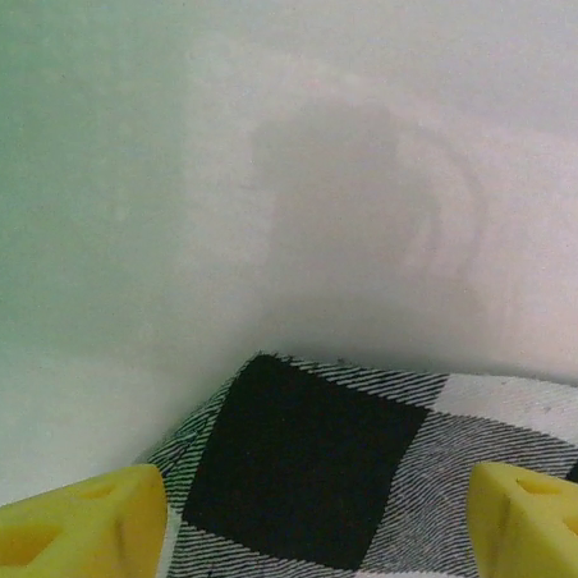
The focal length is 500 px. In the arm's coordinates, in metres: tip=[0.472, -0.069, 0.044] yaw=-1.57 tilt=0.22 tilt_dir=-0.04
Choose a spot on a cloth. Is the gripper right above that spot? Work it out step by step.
Cloth: at (315, 478)
Where the gripper would land: (314, 461)
Gap right in the picture ~ 0.000 m
Gap up in the picture ~ -0.004 m
Picture right, in the arm's axes = (cos(yaw), sin(yaw)) = (cos(-1.57), sin(-1.57)) = (0.001, -1.000)
Picture up, in the arm's axes = (-sin(yaw), cos(yaw)) = (1.000, 0.001)
Move = gap right * picture right + gap up * picture up = 0.000 * (0.001, -1.000) + (-0.004) * (1.000, 0.001) = (-0.004, 0.000) m
Goal = tip + move = (0.472, -0.069) + (-0.004, 0.000) = (0.468, -0.069) m
Distance to move = sqrt((-0.004)**2 + 0.000**2) = 0.004 m
Lined up (within 0.02 m)? 0.004 < 0.02, so yes
